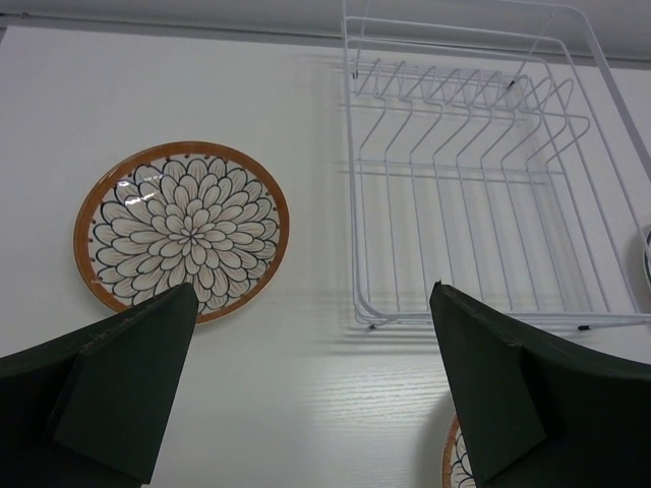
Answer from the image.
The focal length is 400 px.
Input: After going 3.9 in forward, am I still short of the plate @ (x=193, y=212)? Reply YES or NO.
Output: YES
Input: How much lateral travel brings the tool tip in line with the rack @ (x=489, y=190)?
Output: 8.3 in to the right
Input: Along the tool's pointing axis, how far past the tip is the rack?
Output: 11.4 in
